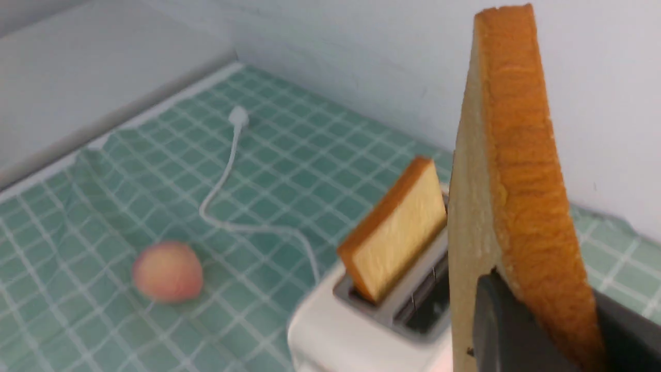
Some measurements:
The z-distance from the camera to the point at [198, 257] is 629 millimetres.
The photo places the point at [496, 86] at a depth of 102 millimetres.
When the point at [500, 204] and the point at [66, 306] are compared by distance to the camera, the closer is the point at [500, 204].
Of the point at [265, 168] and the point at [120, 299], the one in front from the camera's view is the point at [120, 299].
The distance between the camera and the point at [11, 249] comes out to 686 millimetres.
